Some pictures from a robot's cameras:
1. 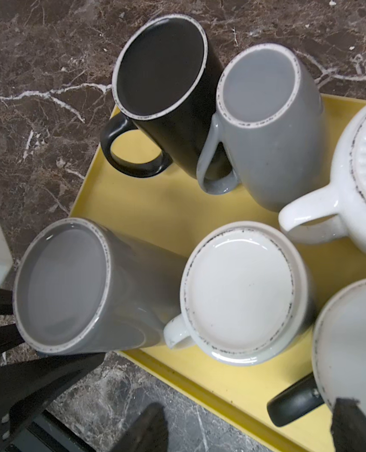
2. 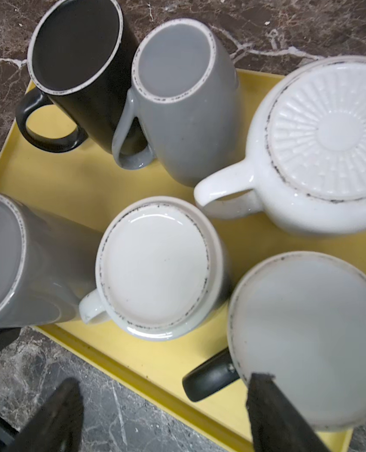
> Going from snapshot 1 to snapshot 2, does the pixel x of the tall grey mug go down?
yes
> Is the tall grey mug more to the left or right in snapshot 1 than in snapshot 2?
right
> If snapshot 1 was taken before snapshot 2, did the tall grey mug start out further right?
yes
